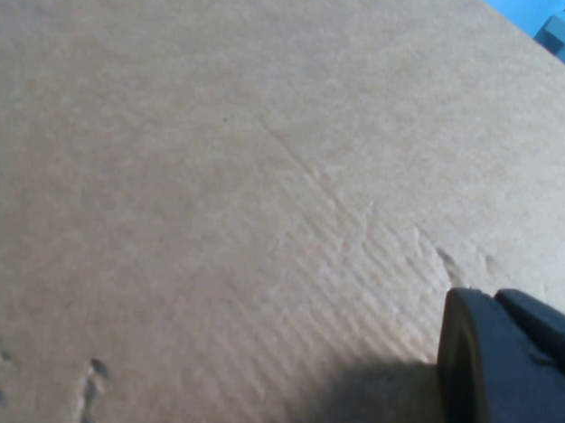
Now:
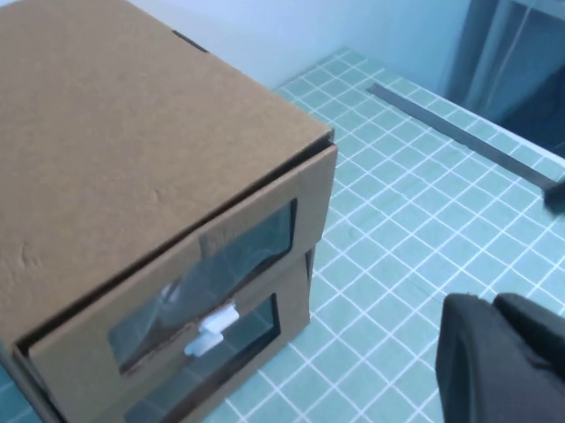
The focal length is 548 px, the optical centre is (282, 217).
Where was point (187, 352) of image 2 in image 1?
out of view
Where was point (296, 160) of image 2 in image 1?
out of view
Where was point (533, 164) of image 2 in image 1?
out of view
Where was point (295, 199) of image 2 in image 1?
out of view
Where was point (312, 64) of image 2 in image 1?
hidden
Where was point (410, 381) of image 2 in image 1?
out of view
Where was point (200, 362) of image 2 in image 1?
out of view
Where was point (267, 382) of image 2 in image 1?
out of view
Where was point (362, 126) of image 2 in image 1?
hidden
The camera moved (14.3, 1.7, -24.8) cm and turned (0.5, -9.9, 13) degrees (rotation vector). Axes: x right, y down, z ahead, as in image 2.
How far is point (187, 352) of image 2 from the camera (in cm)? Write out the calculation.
In image 1: out of view, so can't triangulate
Depth by eye ≈ 47.0 cm
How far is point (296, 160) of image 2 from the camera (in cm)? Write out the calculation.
In image 1: out of view, so can't triangulate
Depth by eye ≈ 41.0 cm
